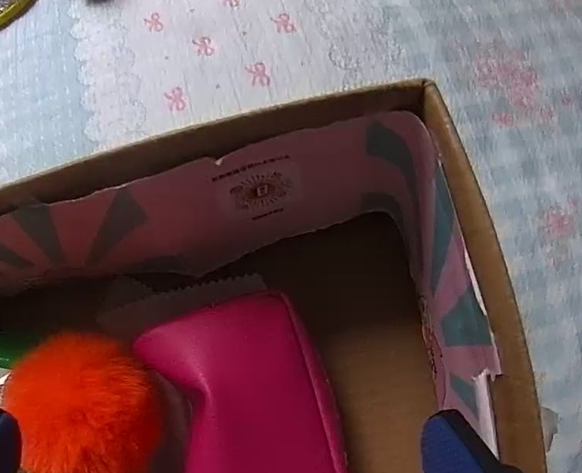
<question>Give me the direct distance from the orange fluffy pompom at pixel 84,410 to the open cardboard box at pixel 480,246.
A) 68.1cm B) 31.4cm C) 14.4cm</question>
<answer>C</answer>
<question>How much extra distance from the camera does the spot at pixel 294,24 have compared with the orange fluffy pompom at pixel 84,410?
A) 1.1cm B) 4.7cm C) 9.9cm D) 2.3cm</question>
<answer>C</answer>
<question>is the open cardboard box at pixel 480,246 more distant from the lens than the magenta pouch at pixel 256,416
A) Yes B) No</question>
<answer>B</answer>
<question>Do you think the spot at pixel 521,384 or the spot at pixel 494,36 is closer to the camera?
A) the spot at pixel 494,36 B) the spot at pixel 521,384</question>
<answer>B</answer>
